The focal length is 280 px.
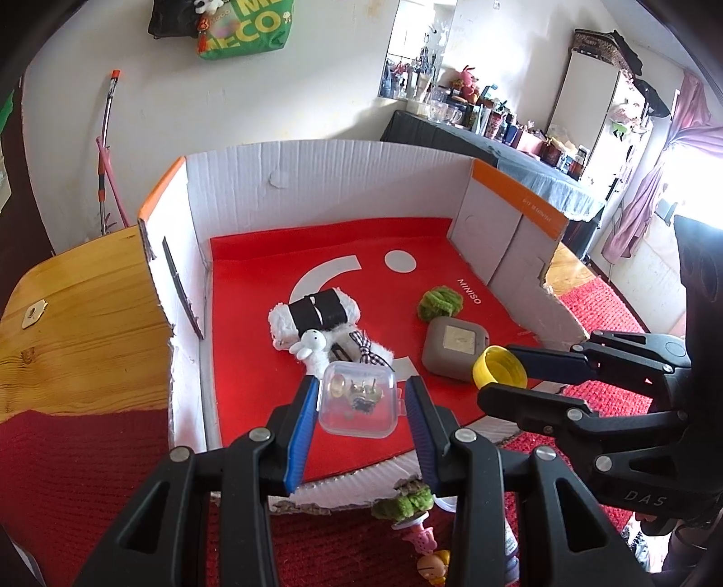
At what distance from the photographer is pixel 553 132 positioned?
3.989 feet

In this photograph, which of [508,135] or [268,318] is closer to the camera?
[268,318]

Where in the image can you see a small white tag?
(33, 312)

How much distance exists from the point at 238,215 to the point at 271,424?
0.627ft

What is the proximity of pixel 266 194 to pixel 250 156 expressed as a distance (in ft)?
0.126

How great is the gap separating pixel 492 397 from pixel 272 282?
19.0 centimetres

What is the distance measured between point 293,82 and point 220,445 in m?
1.252

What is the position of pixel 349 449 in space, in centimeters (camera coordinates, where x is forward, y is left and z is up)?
(14.3, 0.7, -7.7)

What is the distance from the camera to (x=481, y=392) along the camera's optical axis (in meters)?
0.120

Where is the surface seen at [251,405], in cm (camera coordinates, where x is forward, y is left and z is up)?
(15.3, 6.7, -5.6)

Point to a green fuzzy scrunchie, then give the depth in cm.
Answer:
(402, 500), 11.0 cm

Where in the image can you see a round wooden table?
(82, 343)

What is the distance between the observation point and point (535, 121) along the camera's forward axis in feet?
4.047

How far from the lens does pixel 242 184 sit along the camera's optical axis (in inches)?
7.63

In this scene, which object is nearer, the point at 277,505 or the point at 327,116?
the point at 277,505

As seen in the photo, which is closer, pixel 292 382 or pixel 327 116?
pixel 292 382

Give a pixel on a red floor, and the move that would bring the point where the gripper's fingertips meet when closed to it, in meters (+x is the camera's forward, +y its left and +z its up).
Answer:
(256, 406), offset (0.023, 0.064, -0.022)

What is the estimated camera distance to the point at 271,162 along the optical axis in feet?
0.633

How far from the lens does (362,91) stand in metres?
0.948

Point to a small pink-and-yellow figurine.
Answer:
[428, 548]

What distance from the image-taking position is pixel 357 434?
0.371 feet

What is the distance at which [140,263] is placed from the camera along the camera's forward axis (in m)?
0.228
